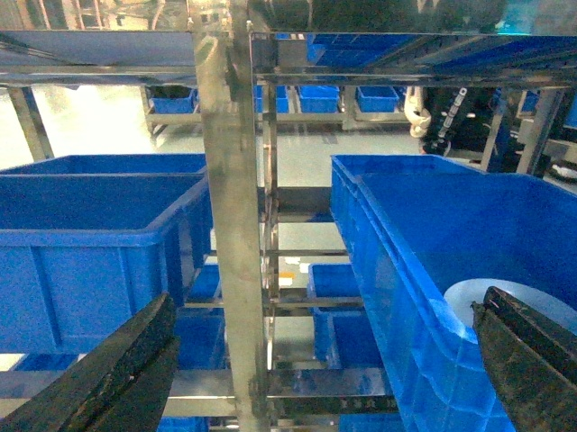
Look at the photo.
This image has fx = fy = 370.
Input: What depth does the camera see the blue tray near 93,247 at? Use m.
Output: ~0.413 metres.
Input: sideways offset the blue tray near 93,247 vs gripper
Use m.
Output: Left 0.238 metres.
